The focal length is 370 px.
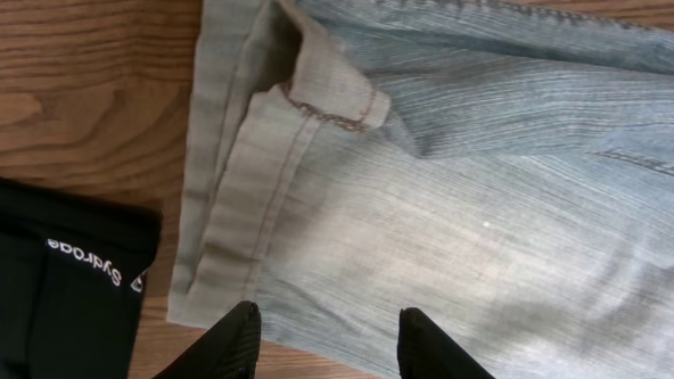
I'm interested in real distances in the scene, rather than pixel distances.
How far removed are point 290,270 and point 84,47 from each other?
148mm

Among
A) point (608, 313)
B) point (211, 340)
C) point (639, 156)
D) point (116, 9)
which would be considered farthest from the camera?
point (608, 313)

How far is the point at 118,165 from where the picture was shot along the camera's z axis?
0.184 metres

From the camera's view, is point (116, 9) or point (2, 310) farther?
point (2, 310)

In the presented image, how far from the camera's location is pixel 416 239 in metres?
0.214

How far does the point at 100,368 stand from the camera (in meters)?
0.227

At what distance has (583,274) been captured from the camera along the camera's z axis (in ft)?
0.759

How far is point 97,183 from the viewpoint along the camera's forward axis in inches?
7.38

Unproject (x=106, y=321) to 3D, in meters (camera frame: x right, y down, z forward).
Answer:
(-0.134, 0.077, 0.211)

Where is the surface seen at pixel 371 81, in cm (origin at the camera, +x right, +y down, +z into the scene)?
(1.6, -5.1, 17.4)

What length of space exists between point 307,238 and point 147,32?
0.413ft

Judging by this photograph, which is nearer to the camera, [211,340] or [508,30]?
[211,340]

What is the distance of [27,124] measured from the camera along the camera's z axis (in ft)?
0.568

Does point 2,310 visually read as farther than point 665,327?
No

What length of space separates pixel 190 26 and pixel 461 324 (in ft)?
0.749

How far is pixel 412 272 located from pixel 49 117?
0.206 meters

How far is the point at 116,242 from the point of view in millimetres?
187

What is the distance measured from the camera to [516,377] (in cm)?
25.4

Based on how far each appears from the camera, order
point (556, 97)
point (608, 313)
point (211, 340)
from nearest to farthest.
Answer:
point (211, 340) → point (556, 97) → point (608, 313)

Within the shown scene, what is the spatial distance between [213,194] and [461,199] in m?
0.134

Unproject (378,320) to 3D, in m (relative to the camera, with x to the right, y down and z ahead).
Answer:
(0.026, 0.082, 0.232)

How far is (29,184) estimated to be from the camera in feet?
0.607

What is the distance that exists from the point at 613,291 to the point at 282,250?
0.693ft
